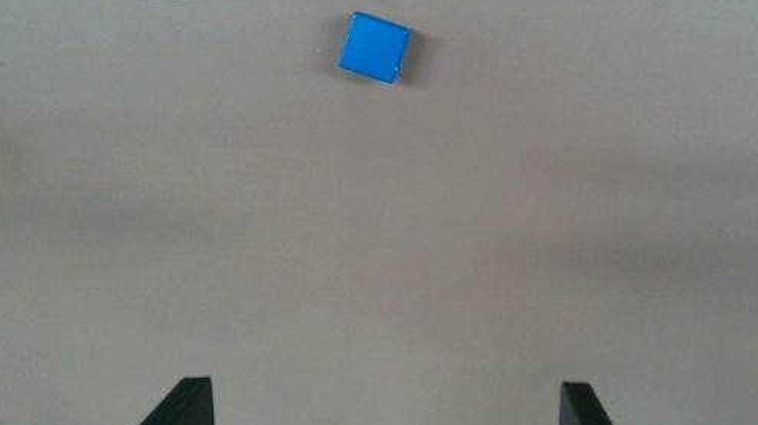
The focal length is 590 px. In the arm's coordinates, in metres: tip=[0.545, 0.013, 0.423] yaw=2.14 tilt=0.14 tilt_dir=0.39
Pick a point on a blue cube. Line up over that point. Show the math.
Blue cube: at (375, 41)
Going straight down, the gripper lands at: (428, 133)
Error right in the picture: about -0.042 m
Error up in the picture: about 0.088 m
Picture right, in the arm's axes = (cos(yaw), sin(yaw)) = (cos(2.14), sin(2.14)) = (-0.539, 0.842)
Picture up, in the arm's axes = (-sin(yaw), cos(yaw)) = (-0.842, -0.539)
Move = error right * picture right + error up * picture up = -0.042 * (-0.539, 0.842) + 0.088 * (-0.842, -0.539) = (-0.051, -0.083) m
Target = tip + move = (0.545, 0.013) + (-0.051, -0.083) = (0.494, -0.070) m
Distance to move = sqrt((-0.051)^2 + (-0.083)^2) = 0.097 m
Lined up before moving (within 0.02 m)? 0.097 >= 0.02, so no
